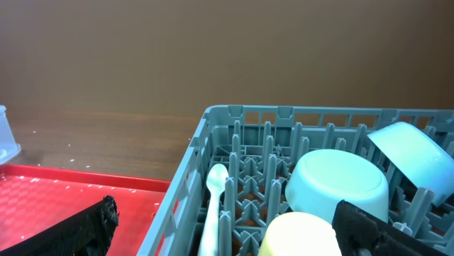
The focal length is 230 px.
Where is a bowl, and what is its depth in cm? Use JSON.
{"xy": [415, 153], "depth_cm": 27.3}
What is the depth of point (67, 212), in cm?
33.7
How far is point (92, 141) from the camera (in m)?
0.547
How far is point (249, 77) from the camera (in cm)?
59.4
